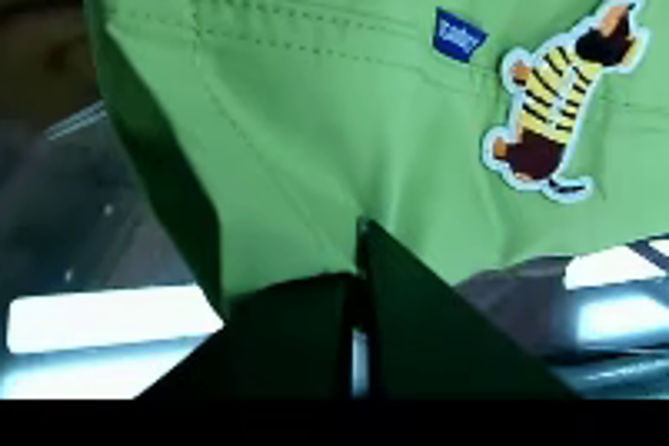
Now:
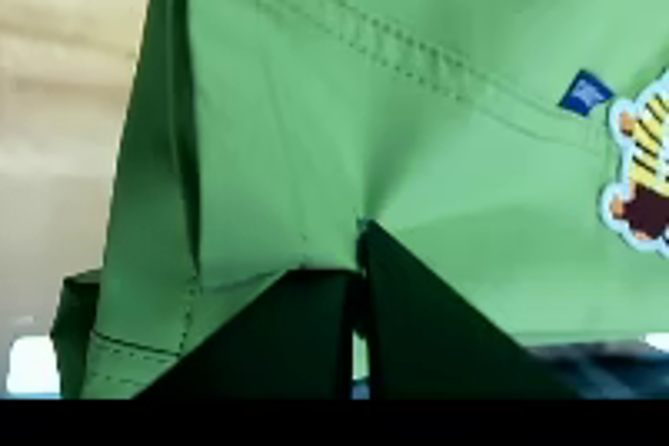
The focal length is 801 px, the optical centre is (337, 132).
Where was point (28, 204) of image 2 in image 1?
out of view
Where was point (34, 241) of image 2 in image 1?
out of view
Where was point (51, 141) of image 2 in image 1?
out of view
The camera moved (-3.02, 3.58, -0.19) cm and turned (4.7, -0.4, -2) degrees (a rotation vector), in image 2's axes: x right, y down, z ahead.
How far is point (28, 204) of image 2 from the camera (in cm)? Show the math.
Match in image 1: out of view, so can't triangulate
Depth by eye ≈ 18.1 cm
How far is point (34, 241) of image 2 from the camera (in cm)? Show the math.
Match in image 1: out of view, so can't triangulate
Depth by eye ≈ 18.4 cm
